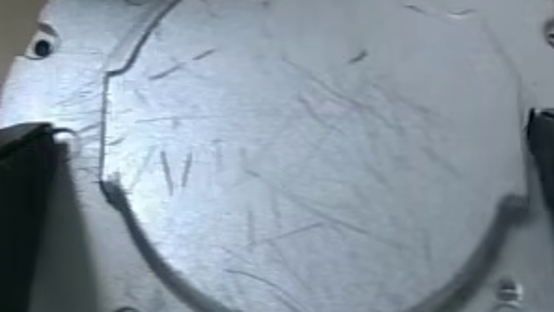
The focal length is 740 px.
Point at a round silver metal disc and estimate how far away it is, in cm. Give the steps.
Position in the image: (301, 271)
Edge pixels: (58, 188), (538, 188)
Apparent size = 538 - 58 = 480 px
True size: about 6.2 cm
Depth = focal length * true size / apparent size = 740 * 6.2 / 480 = 9.6 cm
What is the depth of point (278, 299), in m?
0.09
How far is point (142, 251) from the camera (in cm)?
9.2
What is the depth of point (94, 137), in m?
0.10
